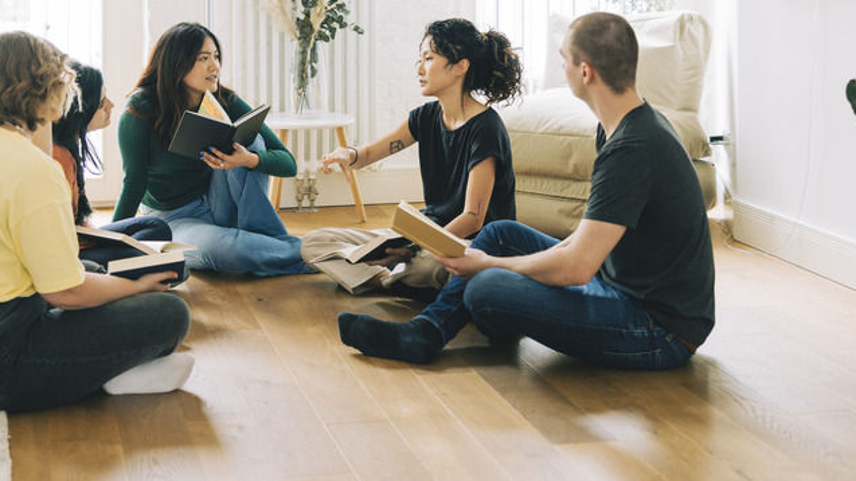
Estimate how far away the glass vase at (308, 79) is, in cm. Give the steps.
Endpoints: (312, 42), (317, 117)
Actual size ≈ 33.3 cm
Size in the image = √((317 − 312)² + (117 − 42)²) = 75 px
Focal length ≈ 1120 px
Distance = focal length × actual size ÷ size in the image = 1120 × 33.3 ÷ 75 = 497.3 cm
